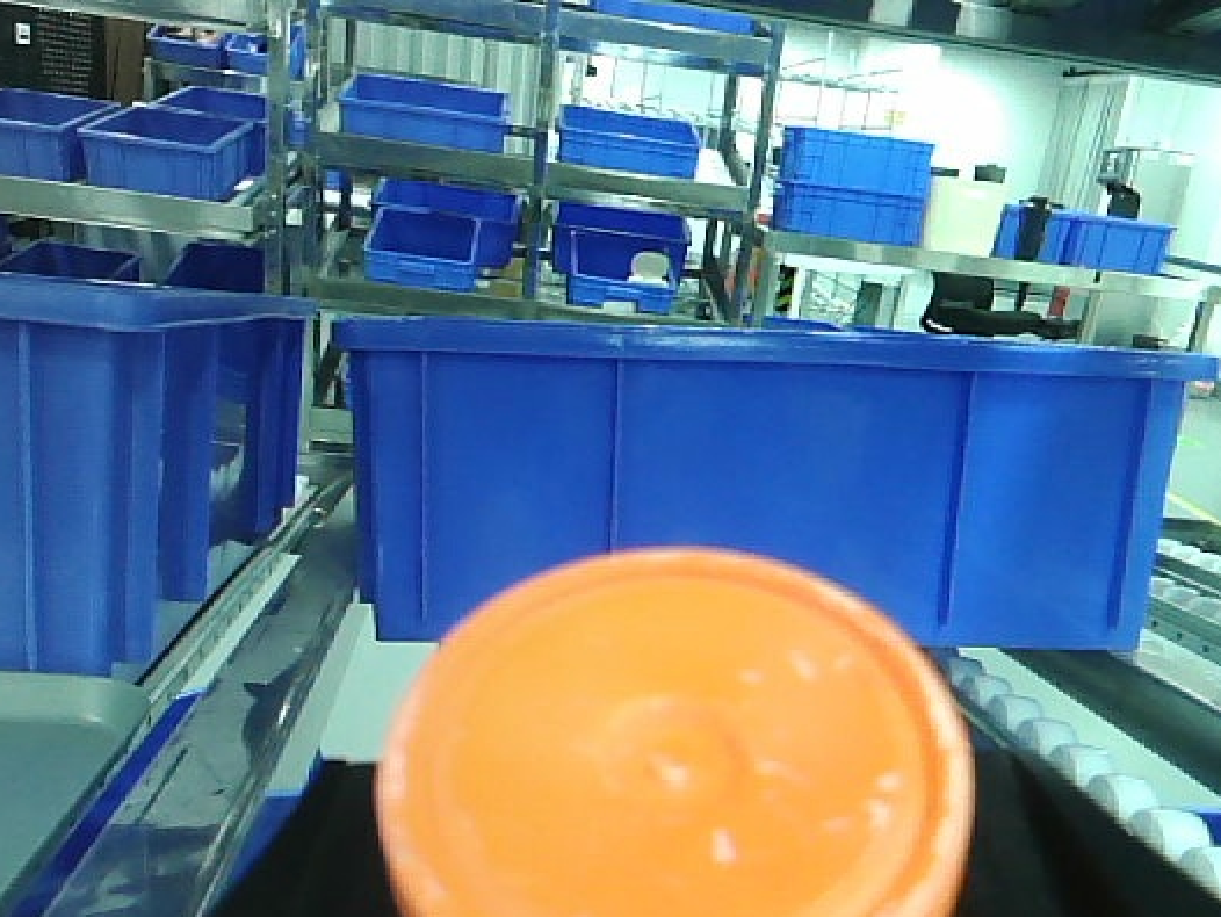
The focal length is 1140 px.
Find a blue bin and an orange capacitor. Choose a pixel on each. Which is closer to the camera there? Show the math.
Blue bin: pixel (778, 488), depth ~ 61.0 cm
Orange capacitor: pixel (674, 792), depth ~ 8.3 cm
Comparison: 8.3 < 61.0
Closer to the camera: orange capacitor
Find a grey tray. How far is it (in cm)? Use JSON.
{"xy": [12, 813], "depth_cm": 37.3}
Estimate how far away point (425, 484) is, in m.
0.587
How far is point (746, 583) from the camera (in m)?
0.097
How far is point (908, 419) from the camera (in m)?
0.609
